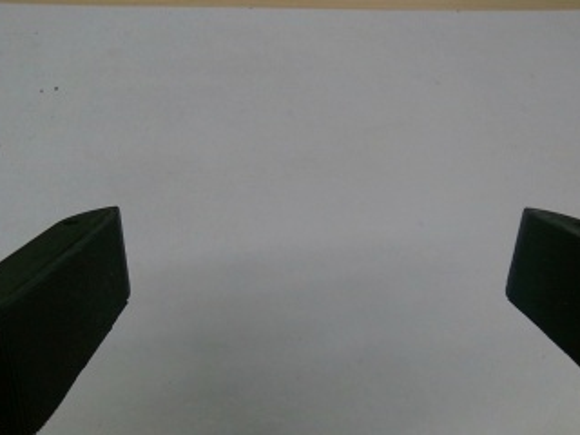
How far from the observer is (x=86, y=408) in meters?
0.137

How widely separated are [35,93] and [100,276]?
0.672 feet

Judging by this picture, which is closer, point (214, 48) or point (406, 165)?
point (406, 165)

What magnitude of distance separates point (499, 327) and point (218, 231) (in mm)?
137

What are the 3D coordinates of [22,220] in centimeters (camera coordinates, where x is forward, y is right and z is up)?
(17.8, -12.1, -0.1)

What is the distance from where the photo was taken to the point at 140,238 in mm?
181

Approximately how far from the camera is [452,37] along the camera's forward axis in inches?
13.37

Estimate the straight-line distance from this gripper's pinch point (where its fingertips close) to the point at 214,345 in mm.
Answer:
73

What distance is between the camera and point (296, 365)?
0.512 ft

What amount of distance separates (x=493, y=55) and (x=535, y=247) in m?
0.306

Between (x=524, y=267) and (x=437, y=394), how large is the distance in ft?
0.292

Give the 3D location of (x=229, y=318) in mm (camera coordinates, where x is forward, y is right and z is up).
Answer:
(164, -25, -42)

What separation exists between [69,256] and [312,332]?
11.4 cm

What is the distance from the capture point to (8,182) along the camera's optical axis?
0.189m

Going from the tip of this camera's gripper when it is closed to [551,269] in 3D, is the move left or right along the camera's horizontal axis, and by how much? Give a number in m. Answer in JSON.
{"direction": "right", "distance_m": 0.045}

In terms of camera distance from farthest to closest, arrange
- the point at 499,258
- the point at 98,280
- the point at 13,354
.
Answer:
the point at 499,258 → the point at 98,280 → the point at 13,354

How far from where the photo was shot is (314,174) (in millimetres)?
220

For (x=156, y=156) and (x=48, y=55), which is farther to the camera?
(x=48, y=55)

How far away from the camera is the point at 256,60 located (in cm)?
28.0

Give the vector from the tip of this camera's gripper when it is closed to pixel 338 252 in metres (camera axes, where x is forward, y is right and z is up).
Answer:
(0.077, 0.013, -0.010)

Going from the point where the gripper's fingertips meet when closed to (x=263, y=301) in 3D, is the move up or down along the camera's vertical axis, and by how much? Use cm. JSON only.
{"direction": "down", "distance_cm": 2.9}

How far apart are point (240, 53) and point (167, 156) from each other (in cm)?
11.4

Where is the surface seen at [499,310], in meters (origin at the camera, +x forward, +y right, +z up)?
(0.183, 0.098, -0.044)

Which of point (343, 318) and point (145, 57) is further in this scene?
point (145, 57)

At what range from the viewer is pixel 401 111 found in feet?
0.872

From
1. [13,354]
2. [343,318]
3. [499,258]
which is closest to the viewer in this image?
[13,354]

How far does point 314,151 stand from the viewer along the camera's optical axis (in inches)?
9.10
